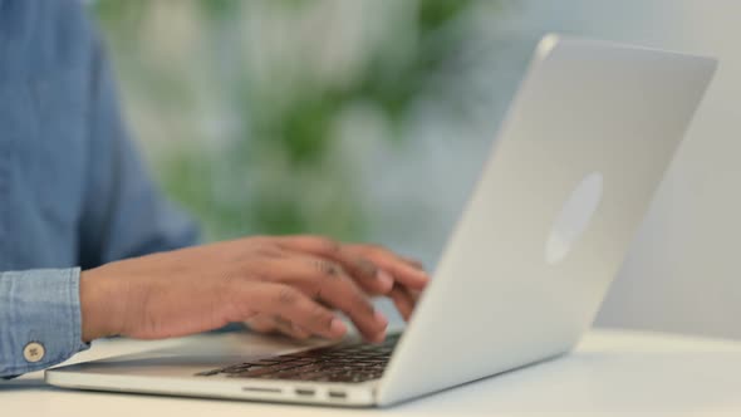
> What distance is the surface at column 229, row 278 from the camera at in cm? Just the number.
89.8
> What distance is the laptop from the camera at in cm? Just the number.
78.5
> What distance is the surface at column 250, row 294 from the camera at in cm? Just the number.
89.3
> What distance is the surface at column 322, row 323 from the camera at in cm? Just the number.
90.8
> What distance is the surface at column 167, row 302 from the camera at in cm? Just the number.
89.5
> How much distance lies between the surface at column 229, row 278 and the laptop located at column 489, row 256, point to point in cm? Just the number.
17.9
